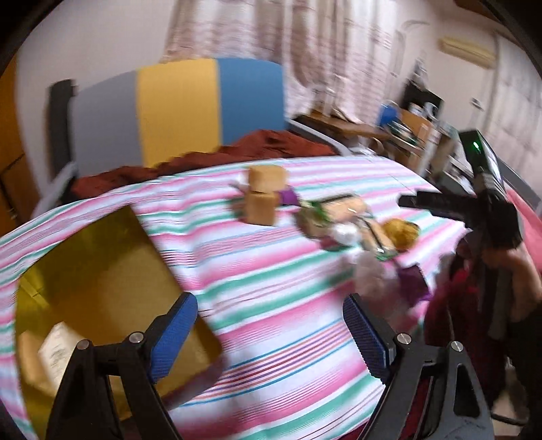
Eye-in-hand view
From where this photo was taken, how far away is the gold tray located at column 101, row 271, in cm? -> 23.8
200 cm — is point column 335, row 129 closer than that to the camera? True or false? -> True.
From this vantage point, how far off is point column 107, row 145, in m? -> 0.658
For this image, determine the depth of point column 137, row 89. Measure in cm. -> 60.5
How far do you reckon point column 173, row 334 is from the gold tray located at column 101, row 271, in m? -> 0.262
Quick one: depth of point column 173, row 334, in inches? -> 3.2
